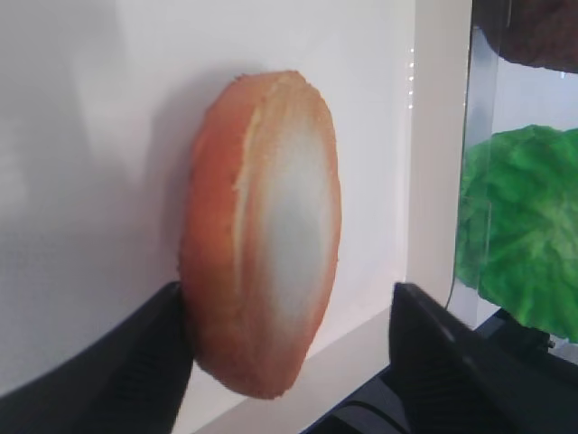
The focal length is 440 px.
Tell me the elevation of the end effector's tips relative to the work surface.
The drop is 2.0 in.
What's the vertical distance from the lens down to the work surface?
It's 5.2 in up.
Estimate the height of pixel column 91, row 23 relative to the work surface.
It's 0.0 in up.
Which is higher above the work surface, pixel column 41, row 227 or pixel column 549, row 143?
Pixel column 549, row 143 is higher.
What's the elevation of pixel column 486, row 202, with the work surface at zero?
Its height is 0.8 in.
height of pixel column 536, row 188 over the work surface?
Its height is 1.7 in.
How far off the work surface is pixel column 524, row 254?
It's 1.7 in up.
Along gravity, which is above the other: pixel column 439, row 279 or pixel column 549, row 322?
Pixel column 549, row 322 is higher.
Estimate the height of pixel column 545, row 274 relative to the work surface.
It's 2.2 in up.
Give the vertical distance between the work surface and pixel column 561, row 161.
It's 2.1 in up.
